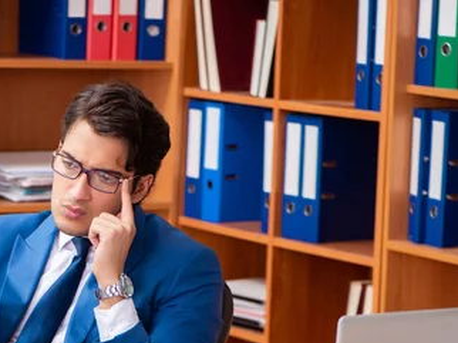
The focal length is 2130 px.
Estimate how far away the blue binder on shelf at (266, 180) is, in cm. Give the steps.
Edges: (269, 111), (265, 233)
Real span ≈ 35.1 cm
Span in pixels = √((269 - 265)² + (233 - 111)²) = 122 px
Distance = focal length · real span / span in pixels = 2130 · 35.1 / 122 = 612.8 cm
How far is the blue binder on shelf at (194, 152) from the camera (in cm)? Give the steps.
Edges: (196, 100), (192, 218)
Real span ≈ 35.8 cm
Span in pixels = √((196 - 192)² + (218 - 100)²) = 118 px
Distance = focal length · real span / span in pixels = 2130 · 35.8 / 118 = 646.2 cm
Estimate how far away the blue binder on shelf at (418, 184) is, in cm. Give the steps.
Edges: (422, 108), (416, 243)
Real span ≈ 33.7 cm
Span in pixels = √((422 - 416)² + (243 - 108)²) = 135 px
Distance = focal length · real span / span in pixels = 2130 · 33.7 / 135 = 531.7 cm
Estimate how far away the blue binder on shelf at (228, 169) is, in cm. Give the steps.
Edges: (232, 103), (229, 222)
Real span ≈ 35.3 cm
Span in pixels = √((232 - 229)² + (222 - 103)²) = 119 px
Distance = focal length · real span / span in pixels = 2130 · 35.3 / 119 = 631.8 cm
